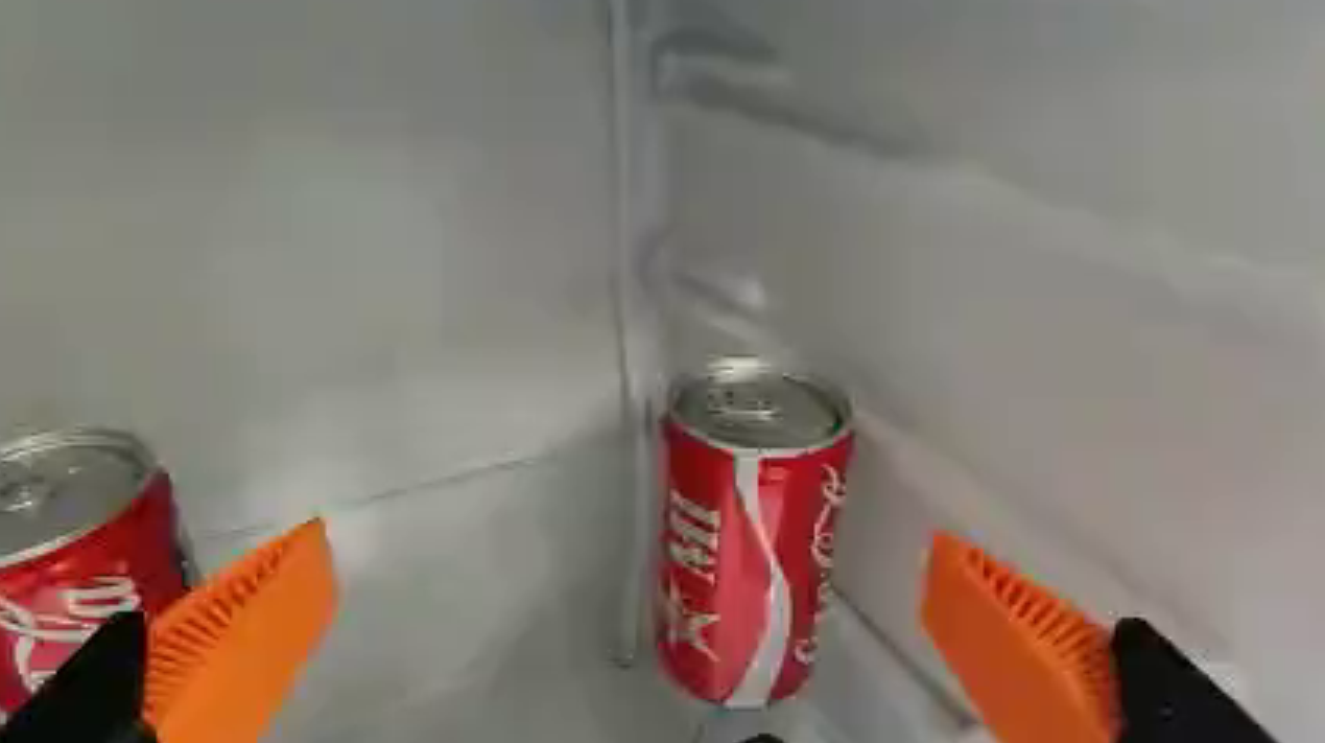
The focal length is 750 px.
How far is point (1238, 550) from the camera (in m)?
0.158
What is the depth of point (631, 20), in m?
0.324
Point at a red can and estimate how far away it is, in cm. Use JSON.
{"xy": [756, 434], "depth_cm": 21.1}
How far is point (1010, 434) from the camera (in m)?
0.203
